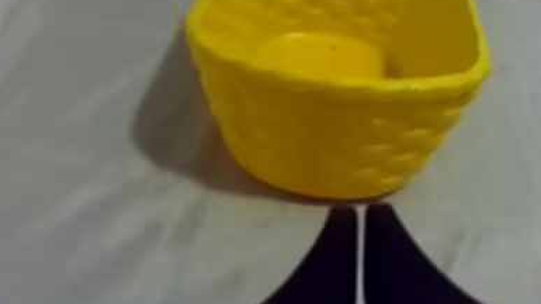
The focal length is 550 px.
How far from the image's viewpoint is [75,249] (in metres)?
0.332

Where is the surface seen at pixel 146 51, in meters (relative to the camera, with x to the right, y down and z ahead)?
(-0.117, -0.092, 0.493)

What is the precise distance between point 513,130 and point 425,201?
0.428ft

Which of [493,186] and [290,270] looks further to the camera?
[493,186]

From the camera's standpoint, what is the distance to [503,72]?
1.660 ft

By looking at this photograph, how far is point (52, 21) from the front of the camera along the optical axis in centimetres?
52.2

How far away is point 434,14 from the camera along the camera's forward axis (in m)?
0.435

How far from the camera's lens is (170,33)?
1.697 ft

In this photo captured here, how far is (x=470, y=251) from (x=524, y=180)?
0.095 meters

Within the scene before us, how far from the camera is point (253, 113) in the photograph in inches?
12.59

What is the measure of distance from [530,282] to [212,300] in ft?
0.677

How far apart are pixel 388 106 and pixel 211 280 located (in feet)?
0.484

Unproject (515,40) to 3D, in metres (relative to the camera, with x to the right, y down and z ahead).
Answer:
(0.273, -0.124, 0.557)

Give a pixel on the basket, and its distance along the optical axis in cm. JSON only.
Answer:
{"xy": [325, 134], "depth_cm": 31.3}

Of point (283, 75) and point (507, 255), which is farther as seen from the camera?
point (507, 255)

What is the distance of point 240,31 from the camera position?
1.496ft

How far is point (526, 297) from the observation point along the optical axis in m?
0.318

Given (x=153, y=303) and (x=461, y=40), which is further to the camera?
(x=461, y=40)
